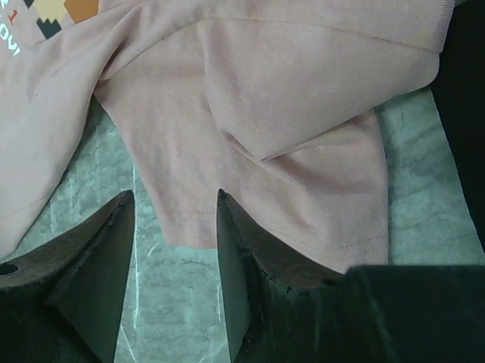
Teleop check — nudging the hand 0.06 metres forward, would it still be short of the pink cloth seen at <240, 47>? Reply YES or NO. YES.
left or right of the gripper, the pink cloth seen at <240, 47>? Right.
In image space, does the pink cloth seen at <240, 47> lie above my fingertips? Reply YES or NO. YES.
